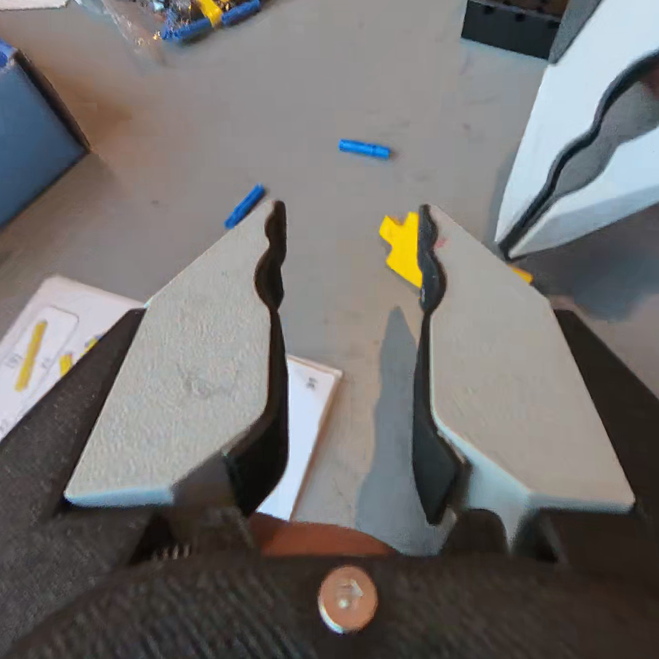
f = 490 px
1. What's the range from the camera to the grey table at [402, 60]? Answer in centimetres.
24.0cm
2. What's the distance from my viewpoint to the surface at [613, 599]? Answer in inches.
2.1in
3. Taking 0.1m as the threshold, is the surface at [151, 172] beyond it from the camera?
Yep
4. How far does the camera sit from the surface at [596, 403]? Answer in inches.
3.0in
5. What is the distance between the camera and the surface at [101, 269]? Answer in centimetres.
20.8cm
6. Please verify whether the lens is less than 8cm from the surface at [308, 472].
Nope
